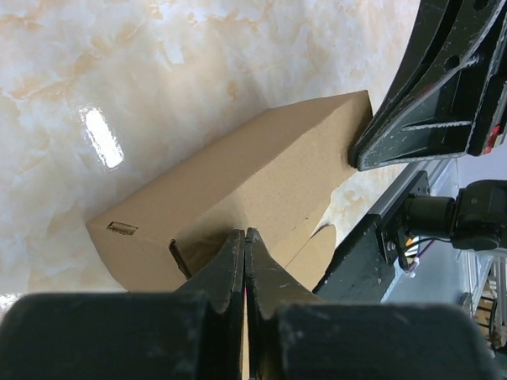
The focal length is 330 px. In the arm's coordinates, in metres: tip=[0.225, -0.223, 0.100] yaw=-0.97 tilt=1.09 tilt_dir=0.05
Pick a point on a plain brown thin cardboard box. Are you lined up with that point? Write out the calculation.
Plain brown thin cardboard box: pixel (269, 175)
Where the gripper would land if it went straight down: (150, 223)
Offset right in the picture ≈ 0.019 m
Offset up in the picture ≈ 0.028 m
Picture right, in the arm's axes = (cos(yaw), sin(yaw)) = (cos(-0.97), sin(-0.97)) = (0.565, -0.825)
Picture up, in the arm's axes = (-sin(yaw), cos(yaw)) = (0.825, 0.565)
Move = offset right × picture right + offset up × picture up = 0.019 × (0.565, -0.825) + 0.028 × (0.825, 0.565) = (0.034, 0.000) m
Goal = tip + move = (0.225, -0.223) + (0.034, 0.000) = (0.259, -0.223) m
Distance to move = √(0.034² + 0.000²) = 0.034 m
Lined up (within 0.02 m)? 0.034 ≥ 0.02, so no
